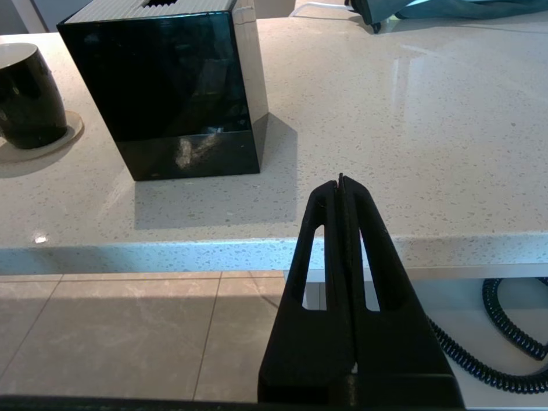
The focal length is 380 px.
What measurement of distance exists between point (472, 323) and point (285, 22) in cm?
65.4

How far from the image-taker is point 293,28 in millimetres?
654

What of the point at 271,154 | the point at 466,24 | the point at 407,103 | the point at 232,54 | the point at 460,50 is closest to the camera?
the point at 232,54

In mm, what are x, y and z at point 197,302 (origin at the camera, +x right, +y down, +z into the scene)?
(-263, 336, 1332)

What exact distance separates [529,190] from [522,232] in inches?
2.11

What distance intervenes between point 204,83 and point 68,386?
4.024 ft

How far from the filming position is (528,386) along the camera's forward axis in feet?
1.900

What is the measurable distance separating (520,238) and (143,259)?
1.047 ft

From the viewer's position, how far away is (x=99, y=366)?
4.007ft

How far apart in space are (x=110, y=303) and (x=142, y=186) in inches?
45.65

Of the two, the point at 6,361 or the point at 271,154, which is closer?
the point at 271,154

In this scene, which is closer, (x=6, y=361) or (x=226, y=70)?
(x=226, y=70)

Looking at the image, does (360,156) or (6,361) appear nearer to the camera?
(360,156)

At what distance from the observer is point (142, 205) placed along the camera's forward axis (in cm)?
36.0

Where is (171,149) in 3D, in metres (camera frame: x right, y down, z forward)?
(-0.095, -0.052, 0.360)

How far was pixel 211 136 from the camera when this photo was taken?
34.8 cm

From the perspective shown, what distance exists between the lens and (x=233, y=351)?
3.869 ft

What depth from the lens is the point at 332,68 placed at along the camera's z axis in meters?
0.526

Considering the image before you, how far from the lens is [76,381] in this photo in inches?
47.06

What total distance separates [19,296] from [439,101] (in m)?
1.595

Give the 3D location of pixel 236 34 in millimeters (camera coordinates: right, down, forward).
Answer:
(-28, -132, 292)

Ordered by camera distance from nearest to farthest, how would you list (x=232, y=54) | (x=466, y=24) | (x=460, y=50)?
(x=232, y=54), (x=460, y=50), (x=466, y=24)

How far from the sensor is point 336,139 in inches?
15.84
